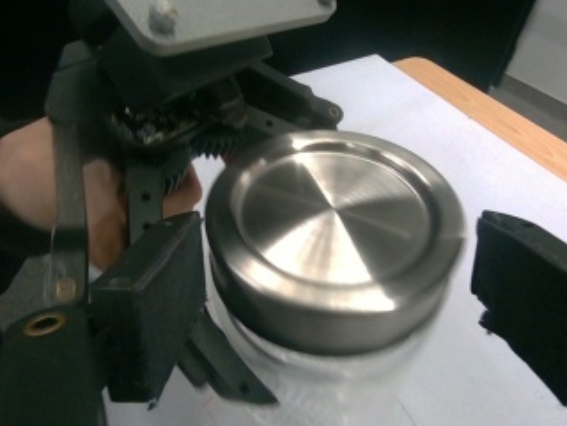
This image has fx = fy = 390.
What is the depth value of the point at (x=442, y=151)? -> It's roughly 441 mm from the lens.
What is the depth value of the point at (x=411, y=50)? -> It's roughly 1352 mm from the lens.
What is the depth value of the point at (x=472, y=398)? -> It's roughly 255 mm from the lens.
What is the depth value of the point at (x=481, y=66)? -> It's roughly 1572 mm from the lens.
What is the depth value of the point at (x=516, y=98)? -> It's roughly 1616 mm from the lens.
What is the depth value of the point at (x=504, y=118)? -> It's roughly 516 mm from the lens.
